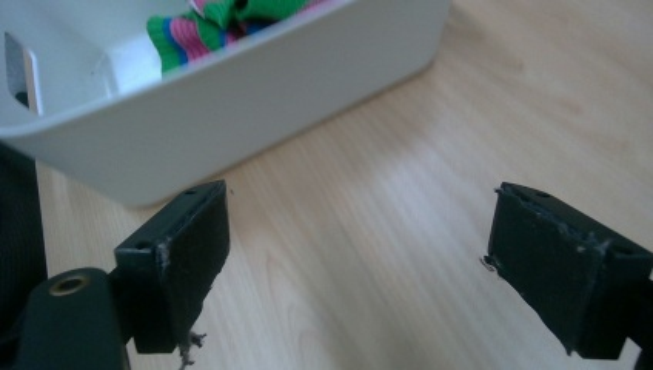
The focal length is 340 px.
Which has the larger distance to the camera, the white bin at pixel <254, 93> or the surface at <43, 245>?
The surface at <43, 245>
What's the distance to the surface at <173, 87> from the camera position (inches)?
6.4 inches
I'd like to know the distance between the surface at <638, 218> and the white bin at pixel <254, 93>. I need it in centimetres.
23.1 centimetres
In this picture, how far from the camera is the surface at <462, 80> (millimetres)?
254 millimetres
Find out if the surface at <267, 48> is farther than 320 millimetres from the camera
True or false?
False
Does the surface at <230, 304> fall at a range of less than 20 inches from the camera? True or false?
True
